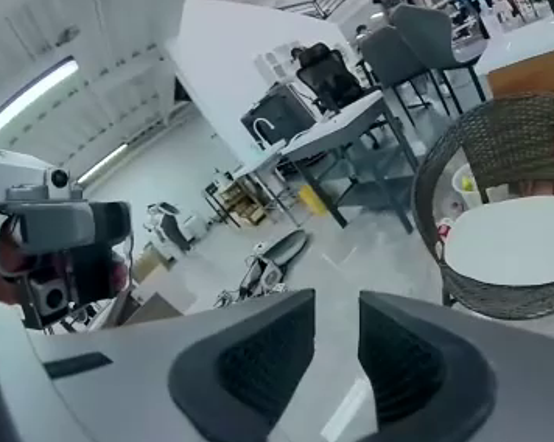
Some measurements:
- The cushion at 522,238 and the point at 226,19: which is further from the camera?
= point at 226,19
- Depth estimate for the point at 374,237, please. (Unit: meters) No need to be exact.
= 1.5
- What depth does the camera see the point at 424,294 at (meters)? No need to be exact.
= 0.9
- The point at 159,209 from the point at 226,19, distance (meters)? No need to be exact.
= 4.1
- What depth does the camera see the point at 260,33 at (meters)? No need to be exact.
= 3.6
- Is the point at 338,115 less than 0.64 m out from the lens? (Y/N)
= N
